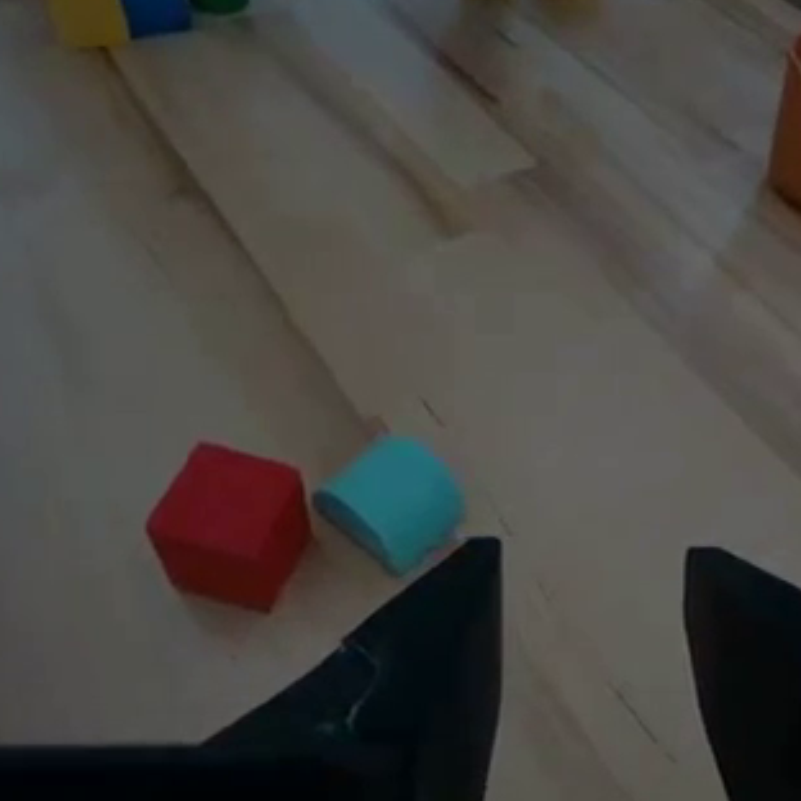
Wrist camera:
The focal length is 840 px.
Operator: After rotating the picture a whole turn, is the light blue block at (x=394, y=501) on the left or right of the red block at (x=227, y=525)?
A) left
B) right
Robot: B
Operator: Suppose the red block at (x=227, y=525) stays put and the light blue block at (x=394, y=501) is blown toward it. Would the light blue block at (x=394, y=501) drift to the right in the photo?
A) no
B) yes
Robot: A
